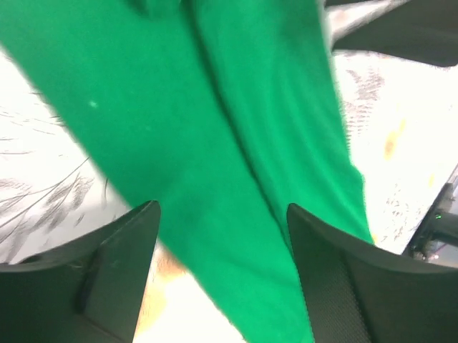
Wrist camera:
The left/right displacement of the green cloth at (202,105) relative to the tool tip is 0.012 m to the left.
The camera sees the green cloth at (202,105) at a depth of 0.179 m.
